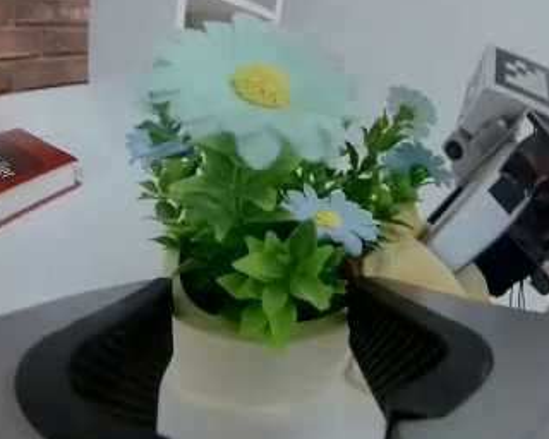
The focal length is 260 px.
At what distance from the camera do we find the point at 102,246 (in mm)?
219

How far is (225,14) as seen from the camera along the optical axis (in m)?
0.43

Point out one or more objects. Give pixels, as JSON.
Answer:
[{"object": "cream flower pot", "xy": [247, 378]}]

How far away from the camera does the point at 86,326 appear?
0.05 metres

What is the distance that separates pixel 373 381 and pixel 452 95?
2.771 ft

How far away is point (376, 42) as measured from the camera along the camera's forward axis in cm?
63.0

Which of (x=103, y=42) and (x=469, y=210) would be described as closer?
(x=469, y=210)

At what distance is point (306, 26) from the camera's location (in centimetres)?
68.0

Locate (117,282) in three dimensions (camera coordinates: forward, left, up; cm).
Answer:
(19.6, 12.6, -5.6)

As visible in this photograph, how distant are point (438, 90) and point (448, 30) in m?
0.18

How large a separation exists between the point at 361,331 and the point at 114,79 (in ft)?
1.51

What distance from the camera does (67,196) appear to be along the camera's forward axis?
0.821ft

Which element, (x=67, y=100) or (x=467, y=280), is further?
(x=67, y=100)

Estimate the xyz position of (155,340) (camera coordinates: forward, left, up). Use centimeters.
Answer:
(7.9, 3.7, -4.1)

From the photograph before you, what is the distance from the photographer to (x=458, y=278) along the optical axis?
0.13 metres

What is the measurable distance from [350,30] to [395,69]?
18.7 cm

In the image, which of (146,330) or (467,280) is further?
(467,280)

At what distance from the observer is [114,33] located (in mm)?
290
